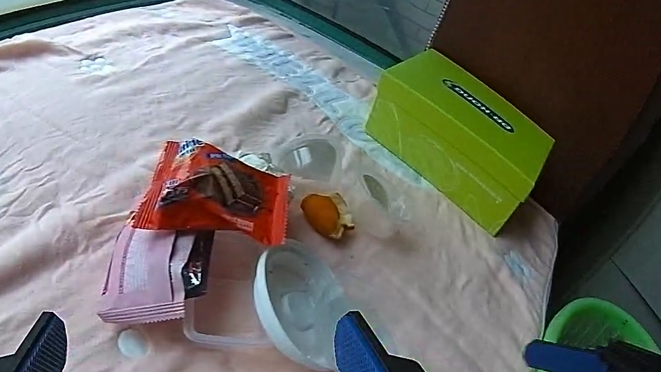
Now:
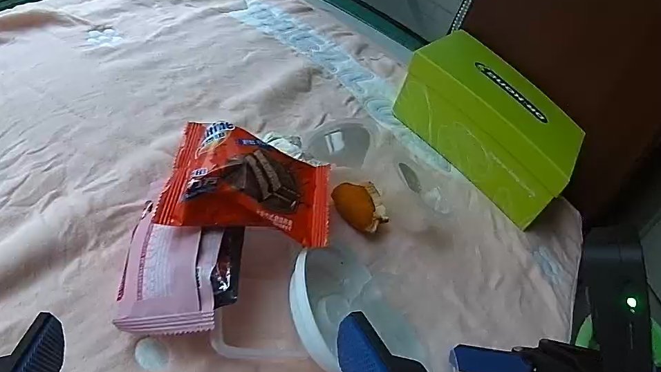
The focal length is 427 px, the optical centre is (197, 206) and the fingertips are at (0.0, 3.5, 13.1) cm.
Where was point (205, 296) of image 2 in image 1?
[176, 289]
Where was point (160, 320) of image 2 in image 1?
[138, 310]
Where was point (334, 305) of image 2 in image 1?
[298, 301]
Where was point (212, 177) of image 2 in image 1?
[183, 186]
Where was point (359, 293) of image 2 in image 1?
[324, 291]
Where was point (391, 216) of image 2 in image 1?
[357, 223]
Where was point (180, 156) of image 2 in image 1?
[158, 170]
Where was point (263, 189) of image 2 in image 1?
[228, 196]
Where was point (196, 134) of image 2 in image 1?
[171, 151]
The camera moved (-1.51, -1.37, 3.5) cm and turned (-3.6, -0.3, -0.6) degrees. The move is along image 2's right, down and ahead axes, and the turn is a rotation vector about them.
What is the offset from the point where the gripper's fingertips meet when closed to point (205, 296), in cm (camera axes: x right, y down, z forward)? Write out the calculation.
In image 1: (176, 289)
Lens distortion: small
Without the rotation = (176, 289) rotated by (3.6, 0.3, 0.6) degrees = (178, 261)
Parallax in y = 261 − 296 = -35 px
Pixels from centre = 261 − 206 = 55 px
Depth = (focal length × move down − pixels from centre × move ahead) ÷ parallax = (427 × (-1.37) − 55 × 3.5) ÷ (-35) = (-584.99 − 192.5) ÷ (-35) = -777.49 ÷ (-35) = 22.2 cm
Right of the camera = (x − centre x) × depth ÷ focal length = (205 − 197) × 22.2 ÷ 427 = 0.4 cm
Down from the camera = (y − centre y) × depth ÷ focal length = (296 − 206) × 22.2 ÷ 427 = 4.7 cm
Offset = (right, down, depth) − fingertips = (0.4, 4.7, 22.2) − (0.0, 3.5, 13.1) = (0.4, 1.2, 9.1) cm
If I closed now, would that point be between the fingertips? no
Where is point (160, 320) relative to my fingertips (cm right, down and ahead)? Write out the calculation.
In image 1: (138, 310)
Lens distortion: small
Without the rotation = (138, 310) rotated by (3.6, 0.3, 0.6) degrees = (140, 281)
Parallax in y = 281 − 320 = -39 px
Pixels from centre = 281 − 206 = 75 px
Depth = (focal length × move down − pixels from centre × move ahead) ÷ parallax = (427 × (-1.37) − 75 × 3.5) ÷ (-39) = (-584.99 − 262.5) ÷ (-39) = -847.49 ÷ (-39) = 21.7 cm
Right of the camera = (x − centre x) × depth ÷ focal length = (160 − 197) × 21.7 ÷ 427 = -1.9 cm
Down from the camera = (y − centre y) × depth ÷ focal length = (320 − 206) × 21.7 ÷ 427 = 5.8 cm
Offset = (right, down, depth) − fingertips = (-1.9, 5.8, 21.7) − (0.0, 3.5, 13.1) = (-1.9, 2.3, 8.6) cm
If I closed now, would that point be between the fingertips? no
